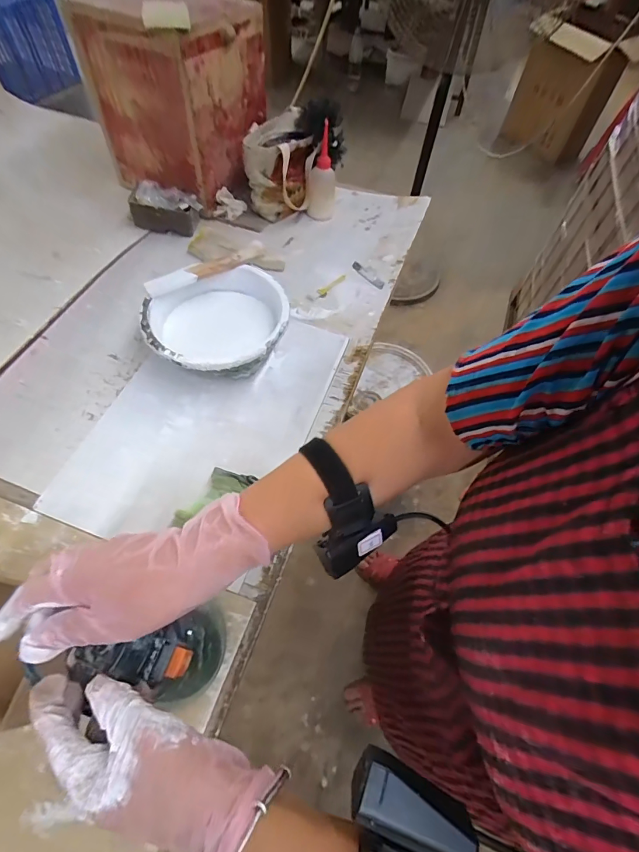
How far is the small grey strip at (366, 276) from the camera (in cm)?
81.0
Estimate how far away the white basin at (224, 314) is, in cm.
64.6
